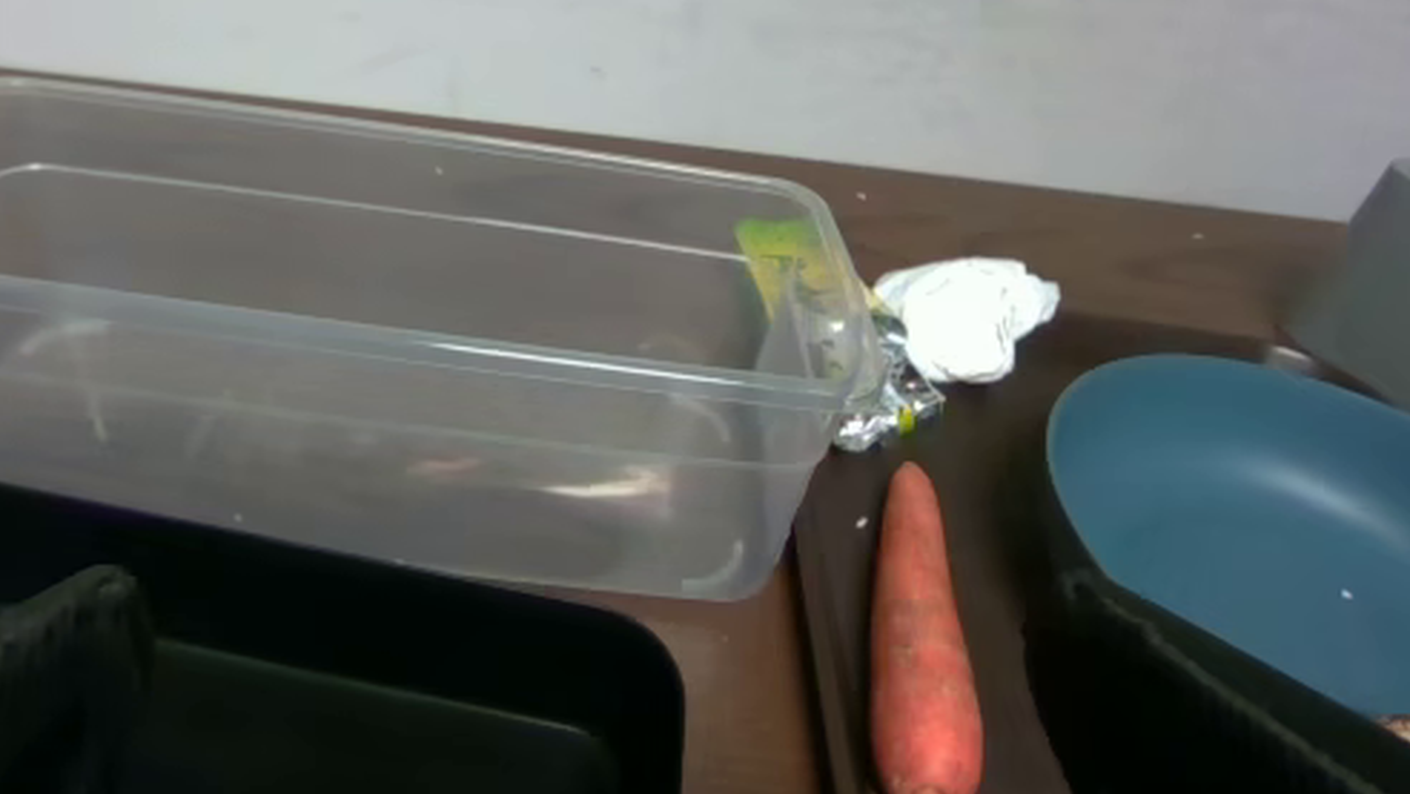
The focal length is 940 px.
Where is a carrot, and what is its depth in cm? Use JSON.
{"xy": [924, 703], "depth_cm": 24.8}
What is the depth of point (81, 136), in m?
0.351
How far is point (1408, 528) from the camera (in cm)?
34.5
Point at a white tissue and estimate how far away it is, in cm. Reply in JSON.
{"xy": [975, 302], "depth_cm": 43.8}
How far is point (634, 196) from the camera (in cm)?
35.1
